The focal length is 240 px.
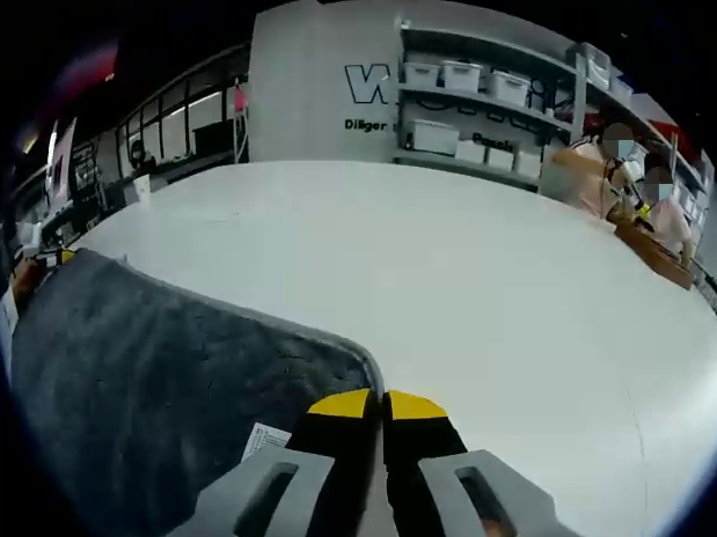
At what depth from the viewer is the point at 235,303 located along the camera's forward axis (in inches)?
6.98

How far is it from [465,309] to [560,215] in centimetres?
57.3

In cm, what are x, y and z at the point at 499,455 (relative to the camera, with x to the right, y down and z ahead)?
(7.1, 9.4, 8.1)

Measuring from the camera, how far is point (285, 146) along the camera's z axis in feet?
8.00

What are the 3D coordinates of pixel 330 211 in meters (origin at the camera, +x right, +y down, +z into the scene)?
(-0.042, -0.086, 0.359)

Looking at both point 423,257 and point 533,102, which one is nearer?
point 423,257

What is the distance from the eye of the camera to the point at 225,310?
165 mm

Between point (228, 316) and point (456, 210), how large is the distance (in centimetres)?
38.1

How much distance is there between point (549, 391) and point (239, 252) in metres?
0.31

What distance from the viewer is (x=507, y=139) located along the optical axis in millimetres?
1866

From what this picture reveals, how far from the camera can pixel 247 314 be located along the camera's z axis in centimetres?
16.3

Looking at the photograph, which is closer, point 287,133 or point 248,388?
point 248,388

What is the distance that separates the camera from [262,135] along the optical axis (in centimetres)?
238.0

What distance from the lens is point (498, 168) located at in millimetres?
1714

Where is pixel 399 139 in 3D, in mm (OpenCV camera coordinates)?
(381, -1267, 2138)

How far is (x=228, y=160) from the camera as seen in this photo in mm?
2321

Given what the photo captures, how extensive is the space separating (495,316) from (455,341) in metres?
0.05

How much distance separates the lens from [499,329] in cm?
15.9

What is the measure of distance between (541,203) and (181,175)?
8.685 feet

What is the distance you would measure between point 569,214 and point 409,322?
717 mm

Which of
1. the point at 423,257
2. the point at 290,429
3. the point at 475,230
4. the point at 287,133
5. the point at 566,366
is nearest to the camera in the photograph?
the point at 290,429

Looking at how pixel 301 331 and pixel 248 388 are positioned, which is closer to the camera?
pixel 248 388

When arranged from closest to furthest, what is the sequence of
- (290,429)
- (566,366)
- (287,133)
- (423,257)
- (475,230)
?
(290,429) < (566,366) < (423,257) < (475,230) < (287,133)
